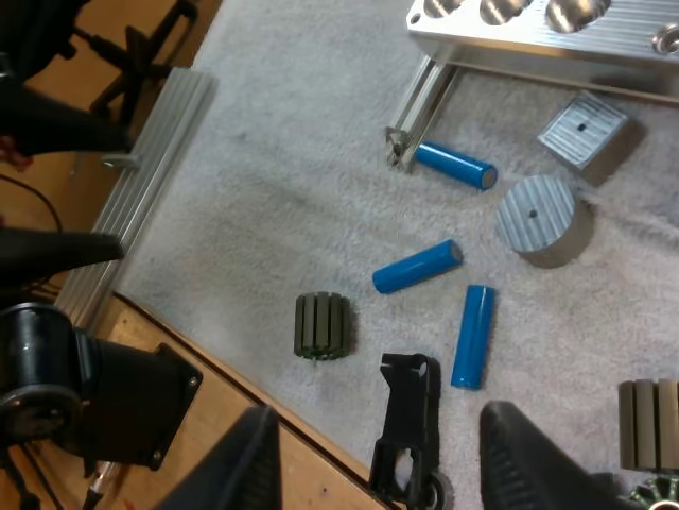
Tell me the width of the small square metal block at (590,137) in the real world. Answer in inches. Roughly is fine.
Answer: Approximately 2 in.
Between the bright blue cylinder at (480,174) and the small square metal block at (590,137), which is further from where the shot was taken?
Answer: The bright blue cylinder.
